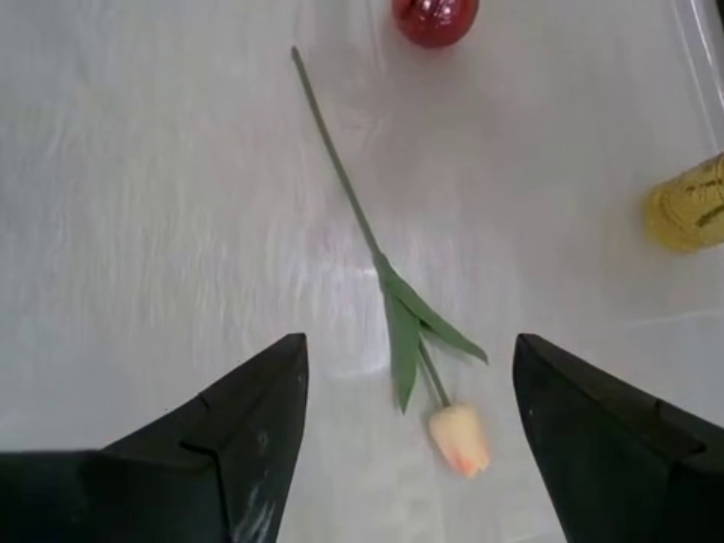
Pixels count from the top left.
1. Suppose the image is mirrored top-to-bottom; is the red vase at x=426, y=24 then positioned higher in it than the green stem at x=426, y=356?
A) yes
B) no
B
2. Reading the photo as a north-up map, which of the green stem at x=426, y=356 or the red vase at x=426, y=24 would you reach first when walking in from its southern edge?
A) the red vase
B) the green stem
B
